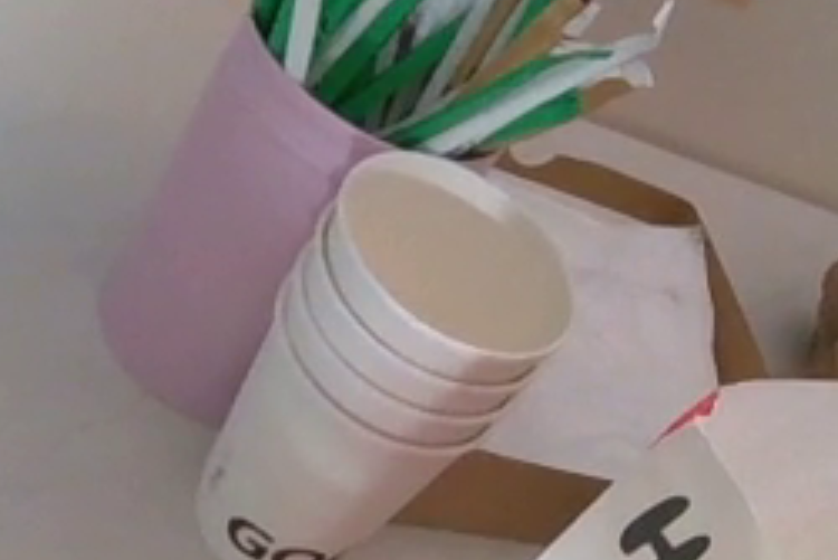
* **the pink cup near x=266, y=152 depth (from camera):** 45.1 cm
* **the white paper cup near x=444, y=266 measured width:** 8.2 cm
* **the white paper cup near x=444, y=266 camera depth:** 41.2 cm
